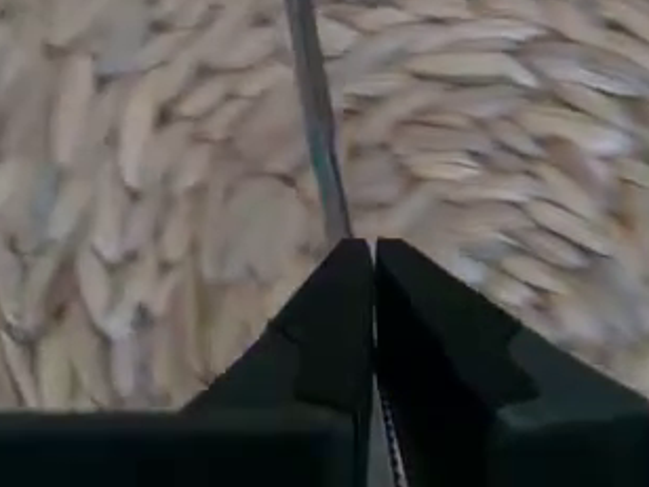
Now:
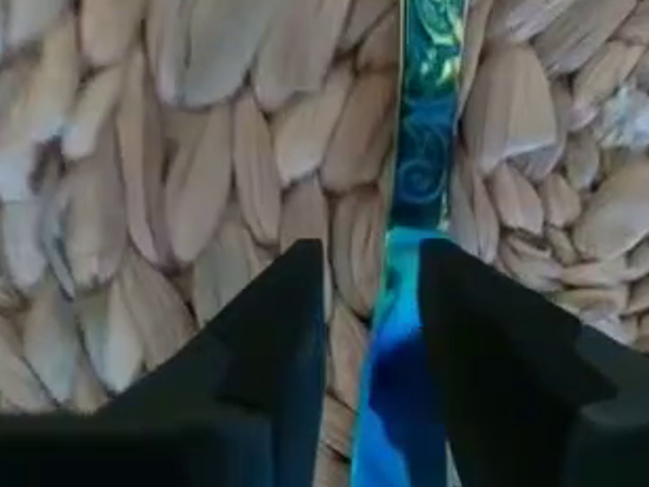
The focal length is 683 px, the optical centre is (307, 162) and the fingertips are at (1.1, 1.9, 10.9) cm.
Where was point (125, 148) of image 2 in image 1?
[183, 309]
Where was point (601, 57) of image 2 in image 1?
[440, 239]
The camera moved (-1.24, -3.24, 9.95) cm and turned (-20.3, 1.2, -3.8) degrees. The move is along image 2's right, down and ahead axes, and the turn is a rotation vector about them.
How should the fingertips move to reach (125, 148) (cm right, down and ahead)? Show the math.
In image 1: (183, 309)
Lens distortion: small
With the camera's turn undone = (183, 309) rotated by (20.3, -1.2, 3.8) degrees = (168, 55)
Disparity in y = 55 - 148 = -93 px
Pixels from centre = 55 - 162 = -107 px
Depth = (focal length * move down - pixels from centre * move ahead) / disparity = (683 * (-3.24) - (-107) * 9.95) / (-93) = (-2212.92 - (-1064.65)) / (-93) = -1148.27 / (-93) = 12.3 cm
Right of the camera = (x - centre x) * depth / focal length = (125 - 307) * 12.3 / 683 = -3.3 cm
Down from the camera = (y - centre y) * depth / focal length = (148 - 162) * 12.3 / 683 = -0.3 cm
Offset = (right, down, depth) - fingertips = (-3.3, -0.3, 12.3) - (1.1, 1.9, 10.9) = (-4.4, -2.2, 1.4) cm
Between the fingers? no
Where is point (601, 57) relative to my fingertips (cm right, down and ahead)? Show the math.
In image 1: (440, 239)
Lens distortion: small
With the camera's turn undone = (440, 239) rotated by (20.3, -1.2, 3.8) degrees = (430, 2)
Disparity in x = 430 - 601 = -171 px
Pixels from centre = 430 - 307 = 123 px
Depth = (focal length * move right - pixels from centre * move ahead) / disparity = (683 * (-1.24) - 123 * 9.95) / (-171) = (-846.92 - 1223.85) / (-171) = -2070.77 / (-171) = 12.1 cm
Right of the camera = (x - centre x) * depth / focal length = (601 - 307) * 12.1 / 683 = 5.2 cm
Down from the camera = (y - centre y) * depth / focal length = (57 - 162) * 12.1 / 683 = -1.9 cm
Offset = (right, down, depth) - fingertips = (5.2, -1.9, 12.1) - (1.1, 1.9, 10.9) = (4.1, -3.8, 1.2) cm
Between the fingers? no
